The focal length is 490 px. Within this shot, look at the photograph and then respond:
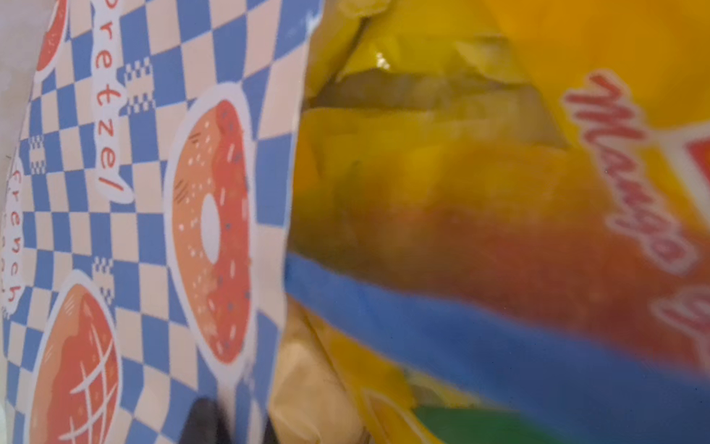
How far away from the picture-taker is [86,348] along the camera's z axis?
0.435 feet

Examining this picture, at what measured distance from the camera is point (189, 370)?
9.5 centimetres

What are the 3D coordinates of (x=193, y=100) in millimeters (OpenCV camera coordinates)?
(-33, -23, 93)

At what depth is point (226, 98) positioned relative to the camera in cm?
8.5

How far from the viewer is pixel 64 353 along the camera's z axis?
5.67 inches

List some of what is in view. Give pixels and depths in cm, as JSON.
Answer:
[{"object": "paper bag", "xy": [149, 91], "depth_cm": 10.6}]

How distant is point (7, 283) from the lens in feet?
0.618

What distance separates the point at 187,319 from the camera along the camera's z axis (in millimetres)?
96

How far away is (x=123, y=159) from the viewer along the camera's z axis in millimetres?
116

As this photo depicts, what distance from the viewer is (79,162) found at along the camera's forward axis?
135 millimetres

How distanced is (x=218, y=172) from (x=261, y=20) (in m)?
0.027

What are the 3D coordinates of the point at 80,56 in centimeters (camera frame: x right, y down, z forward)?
(-8.4, -4.7, 13.0)

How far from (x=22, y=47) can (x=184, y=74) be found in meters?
0.249

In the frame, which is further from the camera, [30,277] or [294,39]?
[30,277]

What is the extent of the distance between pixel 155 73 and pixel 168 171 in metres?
0.022

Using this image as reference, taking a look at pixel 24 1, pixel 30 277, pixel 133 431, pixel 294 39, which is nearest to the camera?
pixel 294 39

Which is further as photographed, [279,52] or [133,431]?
[133,431]

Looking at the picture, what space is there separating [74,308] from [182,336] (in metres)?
0.066
